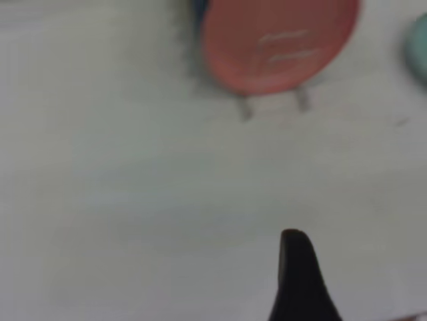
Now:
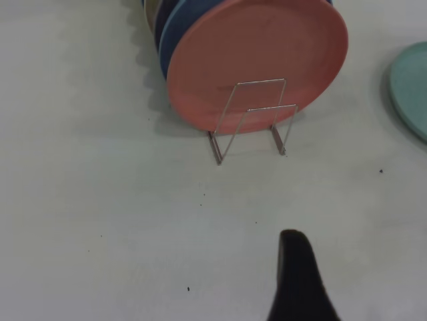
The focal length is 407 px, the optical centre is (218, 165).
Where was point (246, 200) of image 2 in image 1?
[274, 148]
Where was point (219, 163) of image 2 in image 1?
[248, 121]
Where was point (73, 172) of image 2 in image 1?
[123, 128]
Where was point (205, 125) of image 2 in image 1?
[236, 85]
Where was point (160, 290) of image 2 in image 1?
[199, 219]
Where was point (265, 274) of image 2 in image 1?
[293, 207]
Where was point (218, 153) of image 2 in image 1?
[247, 112]
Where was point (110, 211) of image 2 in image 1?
[155, 158]
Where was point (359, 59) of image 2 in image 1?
[378, 29]
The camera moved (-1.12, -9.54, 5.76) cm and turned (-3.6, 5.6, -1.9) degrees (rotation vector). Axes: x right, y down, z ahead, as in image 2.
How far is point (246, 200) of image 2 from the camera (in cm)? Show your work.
Same point in image 1: (274, 148)
Lens distortion: small
With the camera's turn undone = (274, 148) rotated by (3.6, -5.6, 1.9) degrees = (235, 124)
Parallax in y = 124 - 200 = -76 px
Pixels from centre = 124 - 165 = -41 px
Depth = (focal length * move down - pixels from centre * move ahead) / parallax = (407 * (-9.54) - (-41) * 5.76) / (-76) = (-3882.78 - (-236.16)) / (-76) = -3646.62 / (-76) = 48.0 cm
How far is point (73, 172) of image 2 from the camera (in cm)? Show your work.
Same point in image 1: (123, 128)
Lens distortion: small
With the camera's turn undone = (123, 128) rotated by (3.6, -5.6, 1.9) degrees = (81, 97)
Parallax in y = 97 - 172 = -75 px
Pixels from centre = 97 - 165 = -68 px
Depth = (focal length * move down - pixels from centre * move ahead) / parallax = (407 * (-9.54) - (-68) * 5.76) / (-75) = (-3882.78 - (-391.68)) / (-75) = -3491.1 / (-75) = 46.5 cm
